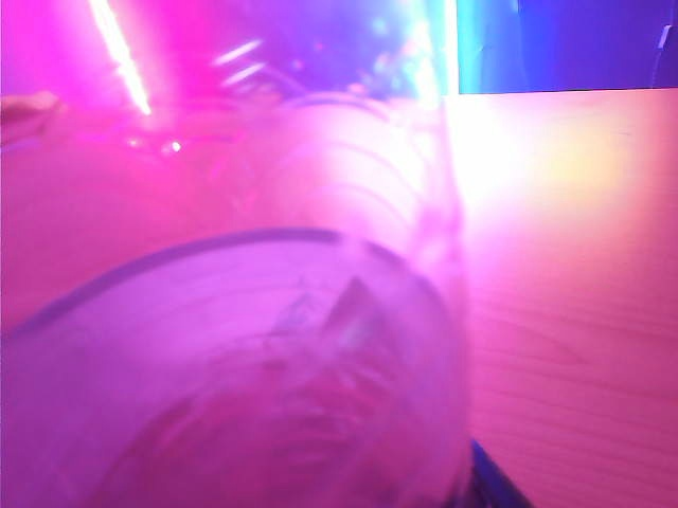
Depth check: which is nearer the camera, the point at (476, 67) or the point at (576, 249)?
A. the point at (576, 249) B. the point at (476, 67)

A.

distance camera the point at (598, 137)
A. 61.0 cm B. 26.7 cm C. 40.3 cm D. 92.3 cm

C.

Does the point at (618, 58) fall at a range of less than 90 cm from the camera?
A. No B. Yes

A.

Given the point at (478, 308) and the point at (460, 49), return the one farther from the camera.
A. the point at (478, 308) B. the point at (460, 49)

B.

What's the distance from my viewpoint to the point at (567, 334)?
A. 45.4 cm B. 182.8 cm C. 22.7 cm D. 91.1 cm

C.

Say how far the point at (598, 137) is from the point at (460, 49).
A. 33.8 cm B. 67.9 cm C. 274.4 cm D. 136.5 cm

D.

